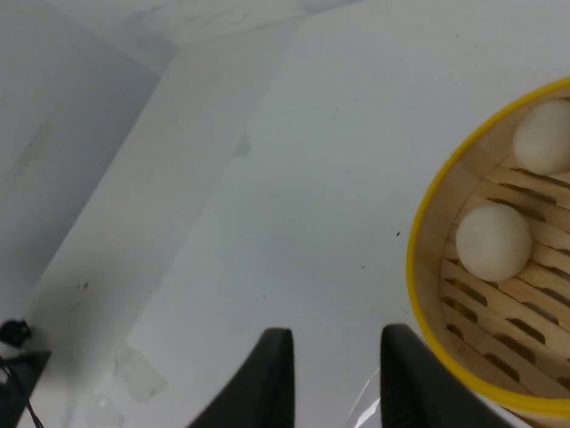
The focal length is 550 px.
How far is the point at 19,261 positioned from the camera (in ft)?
5.018

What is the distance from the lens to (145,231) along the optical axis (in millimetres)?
1010

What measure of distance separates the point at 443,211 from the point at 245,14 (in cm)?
80.7

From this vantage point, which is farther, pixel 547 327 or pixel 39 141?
pixel 39 141

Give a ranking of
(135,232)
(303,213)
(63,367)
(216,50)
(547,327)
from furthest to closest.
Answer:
1. (216,50)
2. (135,232)
3. (63,367)
4. (303,213)
5. (547,327)

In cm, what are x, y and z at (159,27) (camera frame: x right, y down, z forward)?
(-31.8, -47.4, 144.0)

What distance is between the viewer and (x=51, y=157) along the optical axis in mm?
1527

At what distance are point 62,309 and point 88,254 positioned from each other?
0.402ft

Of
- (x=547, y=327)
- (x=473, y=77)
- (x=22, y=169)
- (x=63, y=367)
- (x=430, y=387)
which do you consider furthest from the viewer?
(x=22, y=169)

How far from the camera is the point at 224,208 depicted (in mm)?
822

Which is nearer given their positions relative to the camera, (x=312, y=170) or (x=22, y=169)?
(x=312, y=170)

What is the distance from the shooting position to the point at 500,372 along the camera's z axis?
0.346 m

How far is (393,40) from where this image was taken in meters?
0.700

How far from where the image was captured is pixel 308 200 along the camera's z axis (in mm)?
664

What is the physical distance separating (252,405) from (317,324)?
0.466 m

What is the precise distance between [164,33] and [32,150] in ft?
1.516

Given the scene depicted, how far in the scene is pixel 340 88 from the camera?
0.740 meters

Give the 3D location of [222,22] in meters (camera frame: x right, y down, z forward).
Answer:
(-0.132, -0.409, 1.204)

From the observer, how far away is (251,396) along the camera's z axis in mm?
86

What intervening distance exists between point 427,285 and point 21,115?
135.9cm

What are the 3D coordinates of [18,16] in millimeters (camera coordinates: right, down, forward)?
(-663, -493, 1435)

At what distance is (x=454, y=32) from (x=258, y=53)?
0.500 meters

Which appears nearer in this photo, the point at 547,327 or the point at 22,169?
the point at 547,327
